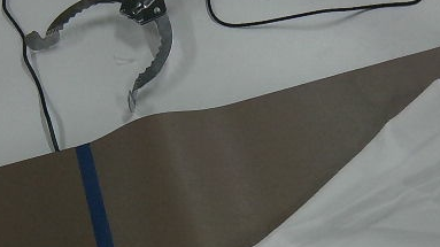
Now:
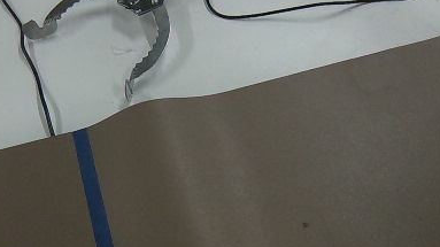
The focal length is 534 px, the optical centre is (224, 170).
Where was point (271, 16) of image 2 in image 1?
[274, 24]
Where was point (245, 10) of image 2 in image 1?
[248, 18]
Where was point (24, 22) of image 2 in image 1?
[27, 33]
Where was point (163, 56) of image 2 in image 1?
[166, 66]
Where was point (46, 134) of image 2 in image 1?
[49, 148]
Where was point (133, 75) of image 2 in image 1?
[136, 85]
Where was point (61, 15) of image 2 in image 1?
[63, 25]
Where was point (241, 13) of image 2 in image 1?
[244, 21]
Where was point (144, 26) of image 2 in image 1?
[146, 36]
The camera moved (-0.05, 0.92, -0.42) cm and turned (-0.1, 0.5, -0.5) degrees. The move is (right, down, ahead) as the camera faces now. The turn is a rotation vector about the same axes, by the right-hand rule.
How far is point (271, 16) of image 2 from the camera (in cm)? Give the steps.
Same point in image 1: (274, 24)
Lens distortion: small
Corrected for the turn = (274, 24) rotated by (0.1, -0.5, 0.5) degrees = (271, 24)
Shift in y = 24 - 16 = 8 px, too small to triangulate
Depth by eye ~ 57.9 cm
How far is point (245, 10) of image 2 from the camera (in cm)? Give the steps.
Same point in image 1: (248, 18)
Lens distortion: small
Corrected for the turn = (248, 18) rotated by (0.1, -0.5, 0.5) degrees = (245, 17)
Shift in y = 17 - 10 = 7 px, too small to triangulate
Depth by eye ~ 58.3 cm
